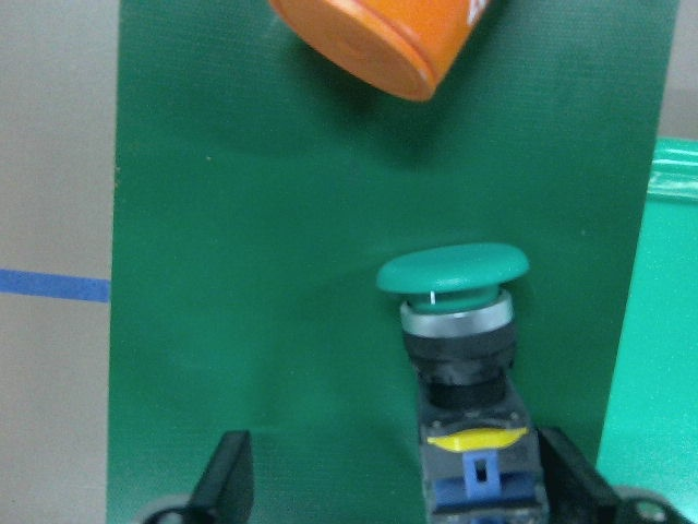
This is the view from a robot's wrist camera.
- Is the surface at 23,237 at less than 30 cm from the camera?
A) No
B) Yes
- B
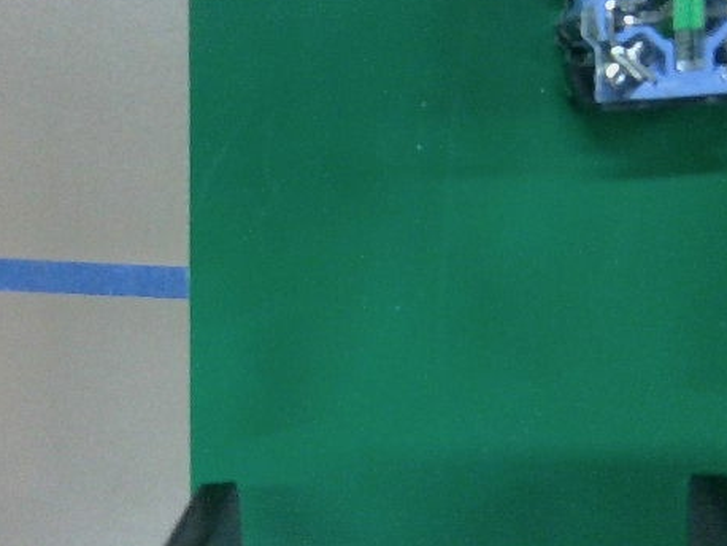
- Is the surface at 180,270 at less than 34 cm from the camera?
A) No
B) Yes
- B
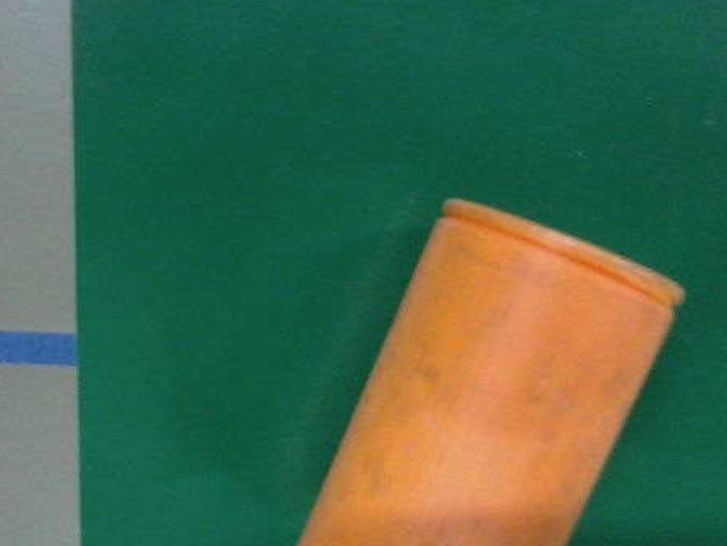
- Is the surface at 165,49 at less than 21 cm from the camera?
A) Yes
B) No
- A
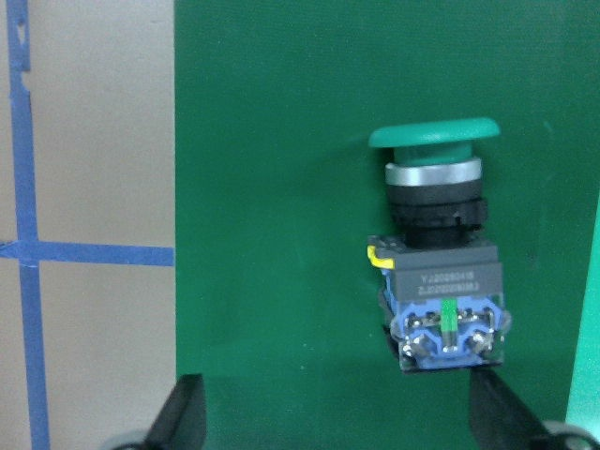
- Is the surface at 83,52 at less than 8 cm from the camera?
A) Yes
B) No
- B
